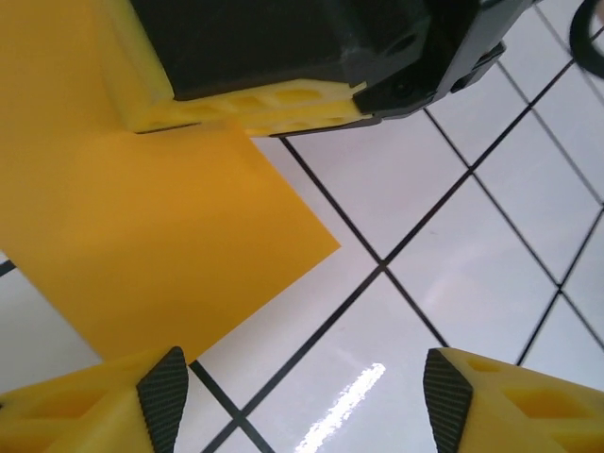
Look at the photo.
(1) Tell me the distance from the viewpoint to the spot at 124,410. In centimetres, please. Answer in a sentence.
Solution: In camera coordinates, the spot at 124,410 has a depth of 6.8 centimetres.
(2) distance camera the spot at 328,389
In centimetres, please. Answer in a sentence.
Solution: The z-distance from the camera to the spot at 328,389 is 16.8 centimetres.
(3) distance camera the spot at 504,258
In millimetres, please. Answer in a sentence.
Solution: The camera is separated from the spot at 504,258 by 234 millimetres.
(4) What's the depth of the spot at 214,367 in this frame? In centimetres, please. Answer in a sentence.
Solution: Measured from the camera, the spot at 214,367 is 15.1 centimetres away.
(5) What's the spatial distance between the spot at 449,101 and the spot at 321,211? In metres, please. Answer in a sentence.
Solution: distance from the spot at 449,101 to the spot at 321,211 is roughly 0.134 metres
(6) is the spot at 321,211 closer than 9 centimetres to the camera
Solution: no
